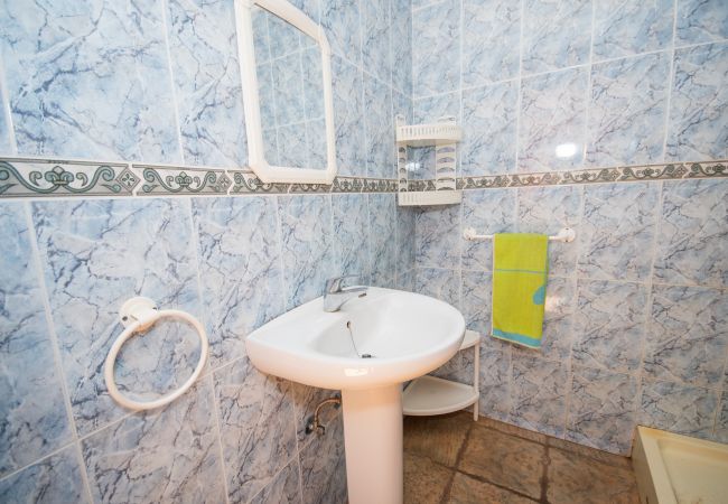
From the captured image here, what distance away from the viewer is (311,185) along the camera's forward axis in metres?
1.13

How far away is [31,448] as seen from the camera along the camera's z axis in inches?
21.8

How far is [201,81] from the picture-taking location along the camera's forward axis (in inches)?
30.5

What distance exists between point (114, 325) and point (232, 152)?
0.48 metres

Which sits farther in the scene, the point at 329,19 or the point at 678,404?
the point at 678,404

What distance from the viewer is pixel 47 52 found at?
55cm

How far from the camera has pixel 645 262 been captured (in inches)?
57.2

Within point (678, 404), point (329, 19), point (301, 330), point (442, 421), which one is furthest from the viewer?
point (442, 421)

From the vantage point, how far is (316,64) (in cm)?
113

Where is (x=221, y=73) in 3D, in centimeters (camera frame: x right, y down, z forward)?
(-35, -44, 82)

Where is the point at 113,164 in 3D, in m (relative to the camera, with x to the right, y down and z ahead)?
(-0.48, -0.17, 0.63)

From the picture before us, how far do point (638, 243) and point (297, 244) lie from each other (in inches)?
57.5

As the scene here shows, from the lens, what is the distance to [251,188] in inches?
36.1

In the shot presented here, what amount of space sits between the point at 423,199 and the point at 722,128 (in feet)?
3.81

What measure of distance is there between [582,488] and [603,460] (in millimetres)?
239

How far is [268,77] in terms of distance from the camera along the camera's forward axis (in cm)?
95

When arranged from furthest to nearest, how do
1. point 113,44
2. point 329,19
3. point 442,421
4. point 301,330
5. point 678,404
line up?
1. point 442,421
2. point 678,404
3. point 329,19
4. point 301,330
5. point 113,44

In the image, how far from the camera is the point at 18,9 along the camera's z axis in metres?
0.52

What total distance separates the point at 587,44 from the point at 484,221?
2.83 ft

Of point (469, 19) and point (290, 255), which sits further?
point (469, 19)

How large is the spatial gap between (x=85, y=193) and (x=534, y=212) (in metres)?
1.69

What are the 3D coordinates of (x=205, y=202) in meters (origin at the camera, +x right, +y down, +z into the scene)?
(-0.38, -0.12, 0.80)

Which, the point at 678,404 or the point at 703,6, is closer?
the point at 703,6
